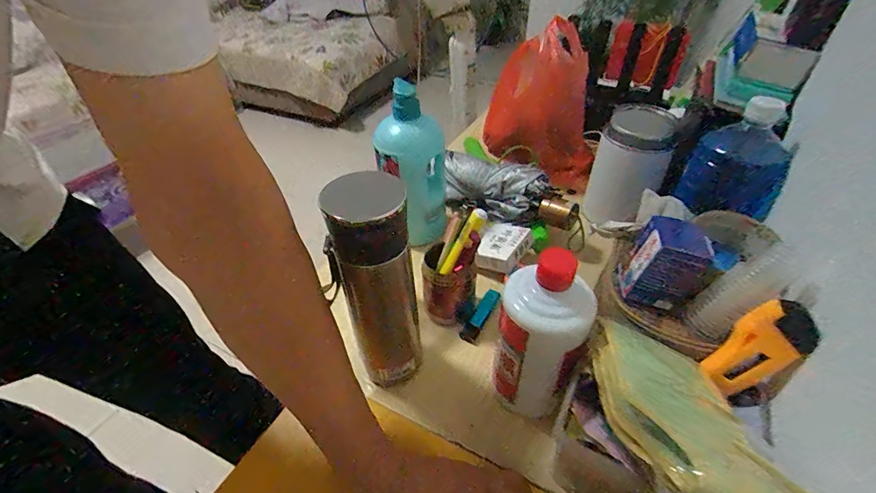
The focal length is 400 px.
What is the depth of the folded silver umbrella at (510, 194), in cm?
60.9
